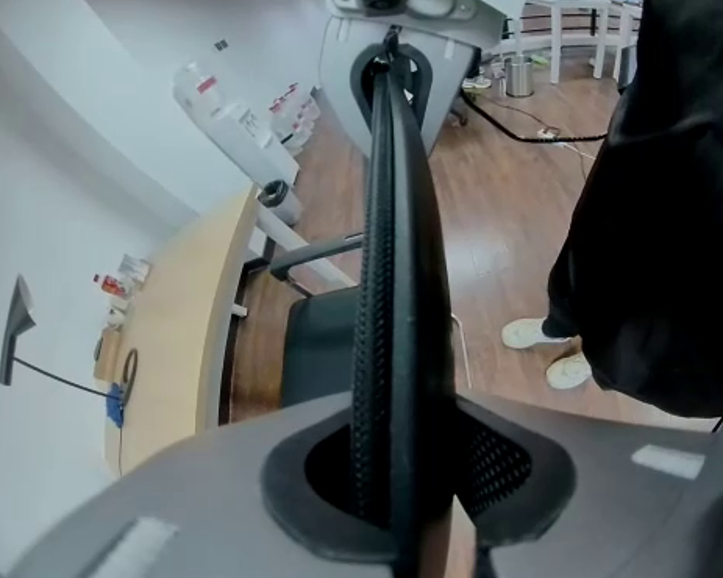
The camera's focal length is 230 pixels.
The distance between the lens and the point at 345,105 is 12.5cm.
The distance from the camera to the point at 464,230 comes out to 113.5cm.
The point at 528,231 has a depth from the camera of 95.8cm.
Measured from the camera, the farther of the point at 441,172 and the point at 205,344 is the point at 441,172.
